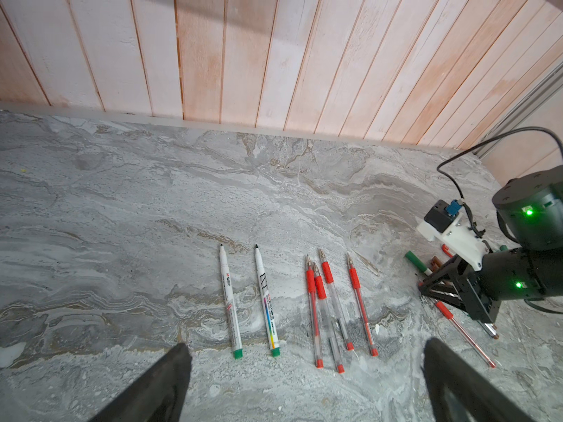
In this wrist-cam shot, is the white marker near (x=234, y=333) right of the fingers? Nope
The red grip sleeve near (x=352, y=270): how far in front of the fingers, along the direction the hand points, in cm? 23.0 cm
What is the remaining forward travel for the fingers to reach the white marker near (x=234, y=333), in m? 0.124 m
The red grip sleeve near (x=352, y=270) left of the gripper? Nope
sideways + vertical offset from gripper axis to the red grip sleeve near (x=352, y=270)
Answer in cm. Right: 7.4 cm, down: 14.4 cm
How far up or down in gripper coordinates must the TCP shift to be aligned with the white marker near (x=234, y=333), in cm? Down: 14.0 cm
